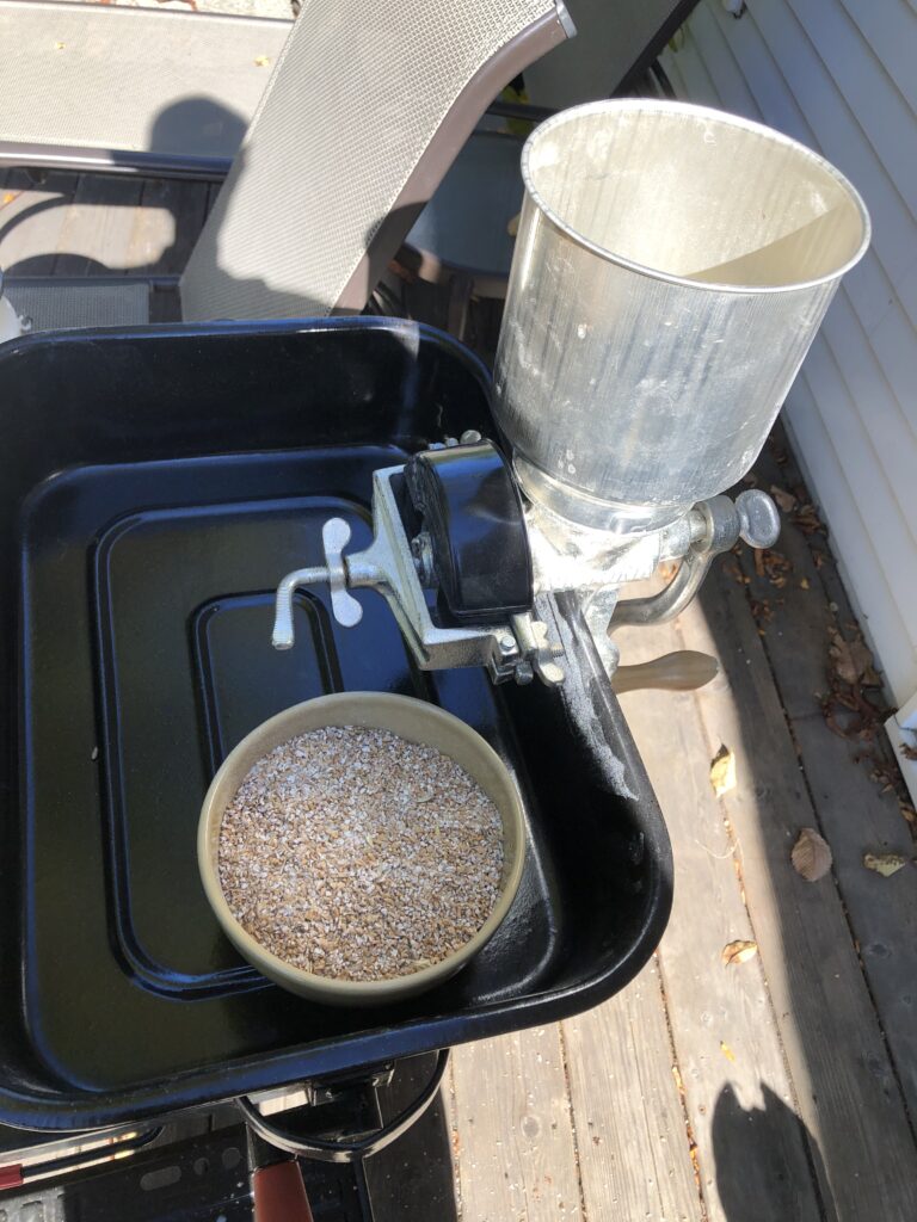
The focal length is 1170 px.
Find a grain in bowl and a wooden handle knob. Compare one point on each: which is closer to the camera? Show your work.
Grain in bowl: pixel (362, 849), depth: about 57.3 cm
Wooden handle knob: pixel (668, 672), depth: about 71.8 cm
Depths: 57.3 < 71.8
Closer: grain in bowl
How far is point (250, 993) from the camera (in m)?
0.536
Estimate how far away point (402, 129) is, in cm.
70.7
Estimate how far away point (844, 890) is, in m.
0.829
